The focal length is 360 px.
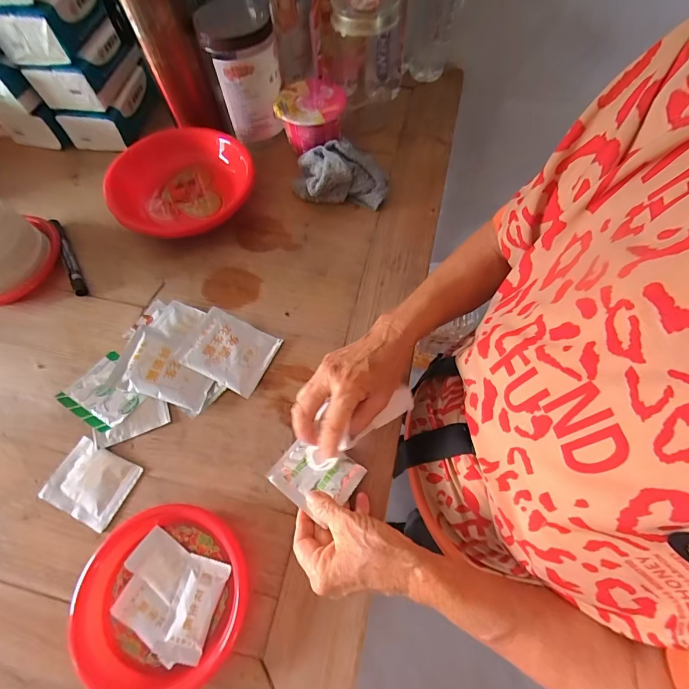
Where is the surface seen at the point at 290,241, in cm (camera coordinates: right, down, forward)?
(-7.4, -14.0, 49.2)

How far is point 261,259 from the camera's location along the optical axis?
47.9 cm

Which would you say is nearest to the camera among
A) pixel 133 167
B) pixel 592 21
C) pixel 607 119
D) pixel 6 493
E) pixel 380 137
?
pixel 607 119

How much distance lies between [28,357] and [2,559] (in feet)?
0.690

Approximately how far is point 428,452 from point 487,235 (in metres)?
0.237

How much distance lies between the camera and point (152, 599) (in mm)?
319

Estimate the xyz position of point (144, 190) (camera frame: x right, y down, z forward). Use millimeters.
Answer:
(-306, -235, 551)

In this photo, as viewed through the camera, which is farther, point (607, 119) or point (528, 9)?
point (528, 9)

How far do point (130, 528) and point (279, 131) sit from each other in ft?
1.813

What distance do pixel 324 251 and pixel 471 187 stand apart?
0.613m

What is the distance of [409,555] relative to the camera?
0.276 m

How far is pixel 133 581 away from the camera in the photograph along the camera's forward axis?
12.84 inches

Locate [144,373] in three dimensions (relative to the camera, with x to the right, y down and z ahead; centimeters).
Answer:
(-21.3, 3.1, 38.6)

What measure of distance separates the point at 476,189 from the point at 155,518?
954mm

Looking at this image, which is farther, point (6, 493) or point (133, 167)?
point (133, 167)

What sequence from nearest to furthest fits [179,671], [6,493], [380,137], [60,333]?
[179,671], [6,493], [60,333], [380,137]

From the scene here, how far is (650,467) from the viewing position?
184 mm

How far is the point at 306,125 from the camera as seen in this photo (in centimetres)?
48.8

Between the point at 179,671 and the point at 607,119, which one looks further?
the point at 179,671

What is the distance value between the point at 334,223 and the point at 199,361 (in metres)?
0.259

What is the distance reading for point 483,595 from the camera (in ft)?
0.861

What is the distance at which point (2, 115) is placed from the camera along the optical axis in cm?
52.6

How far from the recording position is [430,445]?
1.257 feet
